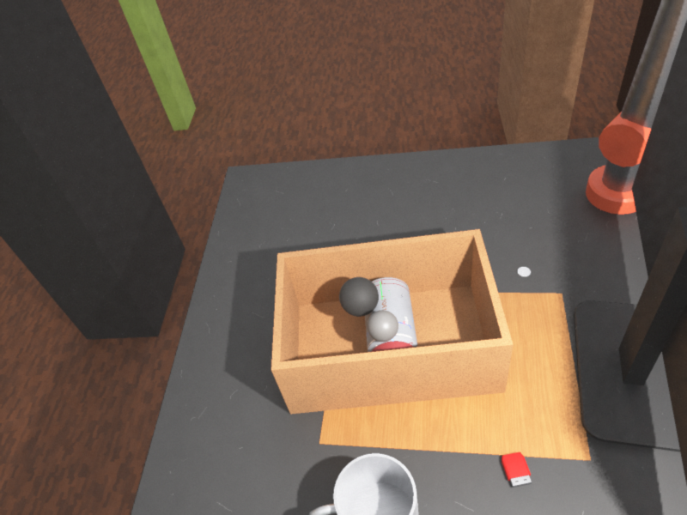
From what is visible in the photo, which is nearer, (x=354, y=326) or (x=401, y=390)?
(x=401, y=390)

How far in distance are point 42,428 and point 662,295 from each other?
1.741 metres

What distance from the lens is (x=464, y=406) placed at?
76.7cm

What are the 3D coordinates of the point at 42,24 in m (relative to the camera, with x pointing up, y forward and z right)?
(0.568, 1.369, -0.734)

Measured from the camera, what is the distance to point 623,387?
0.745m

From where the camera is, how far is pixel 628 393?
0.738 m

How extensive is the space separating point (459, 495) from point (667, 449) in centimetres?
26.1

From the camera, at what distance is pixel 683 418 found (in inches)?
23.65

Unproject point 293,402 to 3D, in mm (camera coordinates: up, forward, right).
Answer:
(-198, 768, -69)

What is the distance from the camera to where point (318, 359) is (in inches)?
27.83

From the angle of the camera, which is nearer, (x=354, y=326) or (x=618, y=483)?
(x=618, y=483)

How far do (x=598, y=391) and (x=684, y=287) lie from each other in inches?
8.32

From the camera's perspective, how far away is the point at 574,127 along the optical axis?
2337 mm

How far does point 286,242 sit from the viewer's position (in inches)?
40.38

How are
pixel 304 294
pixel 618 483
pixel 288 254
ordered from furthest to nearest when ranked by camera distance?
pixel 304 294 → pixel 288 254 → pixel 618 483

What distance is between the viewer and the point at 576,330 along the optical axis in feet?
2.667

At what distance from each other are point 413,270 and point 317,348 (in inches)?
7.48

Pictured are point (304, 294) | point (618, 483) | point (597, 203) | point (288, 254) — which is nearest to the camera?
point (618, 483)

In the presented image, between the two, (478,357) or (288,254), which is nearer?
(478,357)

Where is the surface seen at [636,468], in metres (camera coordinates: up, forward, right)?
(-0.257, 0.685, 0.358)

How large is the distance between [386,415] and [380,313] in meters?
0.145

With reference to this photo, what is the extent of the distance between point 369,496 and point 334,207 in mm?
544

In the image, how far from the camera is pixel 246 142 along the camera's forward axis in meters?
2.577
